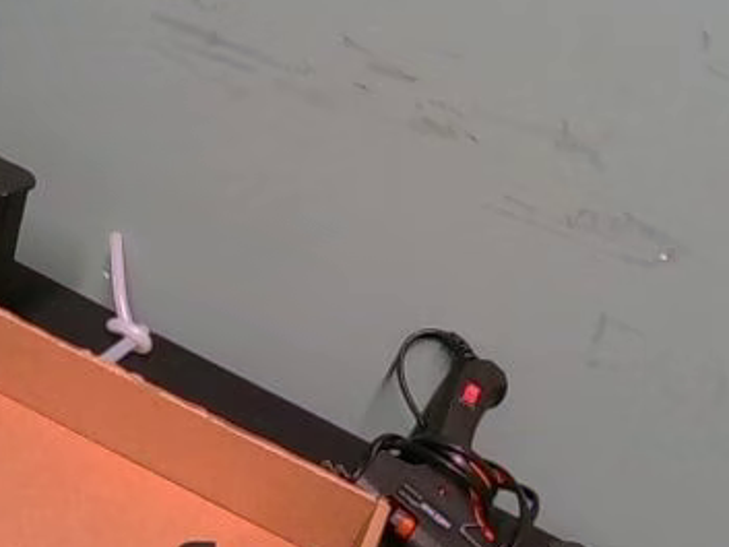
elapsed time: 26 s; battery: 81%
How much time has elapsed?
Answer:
26 seconds
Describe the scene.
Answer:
A scuffed grey-green surface fills most of the view. Along the lower left is an open cardboard box beside a black edge, with a knotted pale tube or cord sticking up. Near the bottom right is a black device with a coiled black cable and red parts.
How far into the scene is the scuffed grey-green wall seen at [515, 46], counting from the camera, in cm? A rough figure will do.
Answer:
36
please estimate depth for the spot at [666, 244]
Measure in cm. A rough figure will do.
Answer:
37
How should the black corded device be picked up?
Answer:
By its body, keeping the cable from snagging.
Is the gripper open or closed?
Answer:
The gripper's fingers can't be clearly seen, so it isn't possible to tell.
